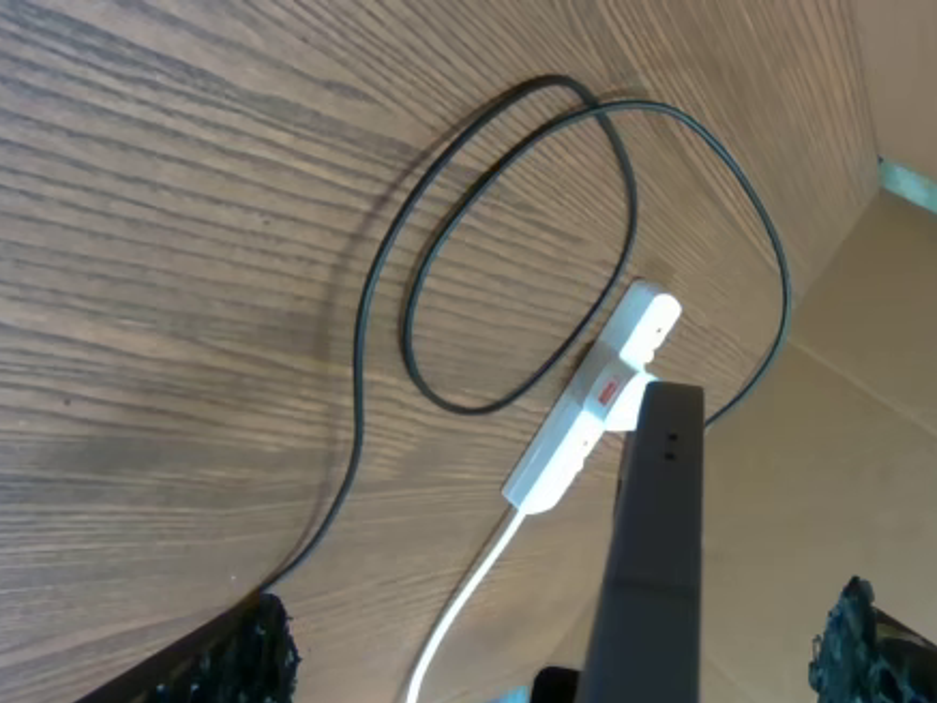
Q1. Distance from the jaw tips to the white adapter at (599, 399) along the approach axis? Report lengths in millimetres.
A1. 385 millimetres

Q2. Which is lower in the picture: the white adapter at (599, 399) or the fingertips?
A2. the fingertips

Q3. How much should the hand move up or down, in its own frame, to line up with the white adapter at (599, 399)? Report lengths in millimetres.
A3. 162 millimetres down

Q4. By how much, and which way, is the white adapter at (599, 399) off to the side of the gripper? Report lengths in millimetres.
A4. 21 millimetres right

